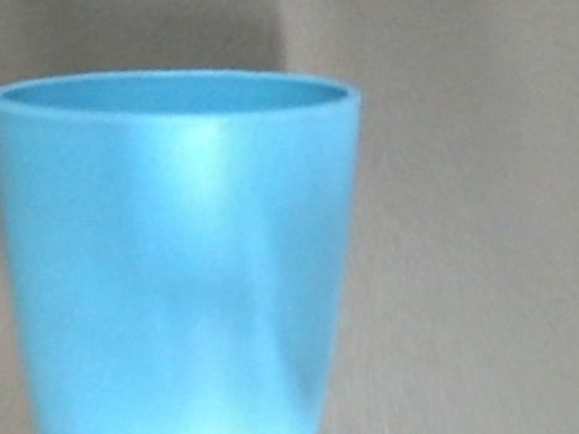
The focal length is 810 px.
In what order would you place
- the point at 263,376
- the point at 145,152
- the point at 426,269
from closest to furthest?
the point at 145,152, the point at 263,376, the point at 426,269

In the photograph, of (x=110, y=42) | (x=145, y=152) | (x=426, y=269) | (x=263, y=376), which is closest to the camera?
(x=145, y=152)

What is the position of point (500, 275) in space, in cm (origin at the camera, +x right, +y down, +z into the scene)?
(5.6, 1.5, 22.9)

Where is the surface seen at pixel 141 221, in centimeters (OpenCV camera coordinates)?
(-2.8, 0.1, 15.4)

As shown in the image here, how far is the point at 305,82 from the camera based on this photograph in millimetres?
205

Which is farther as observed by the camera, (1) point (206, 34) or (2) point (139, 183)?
(1) point (206, 34)

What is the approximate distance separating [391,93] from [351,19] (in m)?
0.022

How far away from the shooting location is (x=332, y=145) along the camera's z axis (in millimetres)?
195

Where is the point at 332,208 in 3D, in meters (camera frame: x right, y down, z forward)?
(0.010, -0.002, 0.198)

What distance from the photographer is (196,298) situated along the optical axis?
16.0 centimetres

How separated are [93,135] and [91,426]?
61 mm

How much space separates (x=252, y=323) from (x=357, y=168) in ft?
0.208

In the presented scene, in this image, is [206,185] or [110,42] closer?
[206,185]

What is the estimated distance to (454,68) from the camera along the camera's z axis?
8.52 inches

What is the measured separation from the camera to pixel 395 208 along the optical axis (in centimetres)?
22.1

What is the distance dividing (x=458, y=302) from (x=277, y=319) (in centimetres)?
7.1

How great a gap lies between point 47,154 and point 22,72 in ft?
0.182

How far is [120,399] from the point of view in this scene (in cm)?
16.2

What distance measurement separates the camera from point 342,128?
8.00 inches

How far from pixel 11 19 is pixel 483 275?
0.465 feet

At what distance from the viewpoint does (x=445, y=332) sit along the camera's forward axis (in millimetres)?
229

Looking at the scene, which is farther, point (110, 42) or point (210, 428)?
point (110, 42)

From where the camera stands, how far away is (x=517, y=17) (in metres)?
0.217
